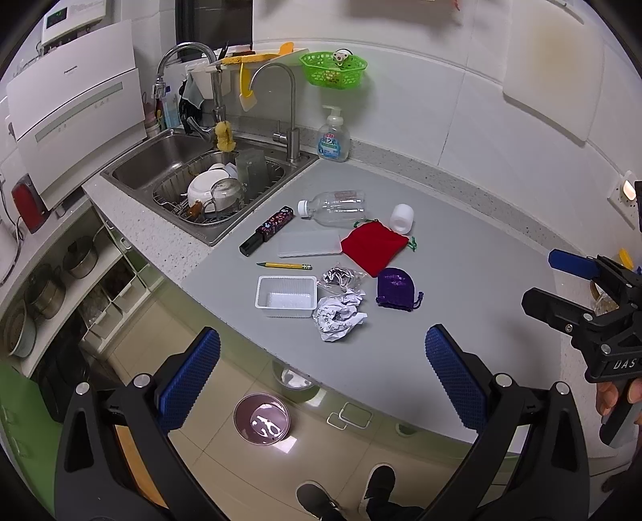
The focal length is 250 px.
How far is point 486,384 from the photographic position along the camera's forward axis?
0.210ft

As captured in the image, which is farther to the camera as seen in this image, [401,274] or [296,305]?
[401,274]

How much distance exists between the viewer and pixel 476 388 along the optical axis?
0.064 m

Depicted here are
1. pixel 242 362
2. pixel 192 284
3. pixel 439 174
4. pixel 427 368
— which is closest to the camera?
pixel 427 368

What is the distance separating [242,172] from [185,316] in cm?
97.2

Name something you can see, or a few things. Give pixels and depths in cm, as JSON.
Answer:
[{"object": "crumpled white paper ball", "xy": [339, 315], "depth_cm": 30.3}, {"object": "crinkled silver foil wrapper", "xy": [340, 276], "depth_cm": 37.4}]

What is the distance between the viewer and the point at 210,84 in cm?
54.6

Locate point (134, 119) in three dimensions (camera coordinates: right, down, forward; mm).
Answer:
(-734, -553, 644)

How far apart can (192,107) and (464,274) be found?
979 mm

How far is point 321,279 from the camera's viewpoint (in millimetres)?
379

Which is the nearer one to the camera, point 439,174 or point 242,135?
point 439,174

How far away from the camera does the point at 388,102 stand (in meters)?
0.489

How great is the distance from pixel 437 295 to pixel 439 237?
0.147 m

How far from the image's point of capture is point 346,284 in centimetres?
37.1

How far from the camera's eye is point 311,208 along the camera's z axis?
0.442m

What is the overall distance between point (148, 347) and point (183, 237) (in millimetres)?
1025

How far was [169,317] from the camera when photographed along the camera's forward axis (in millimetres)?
1147

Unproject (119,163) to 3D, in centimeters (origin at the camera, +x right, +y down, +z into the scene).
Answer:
(-77.9, -37.1, 66.1)
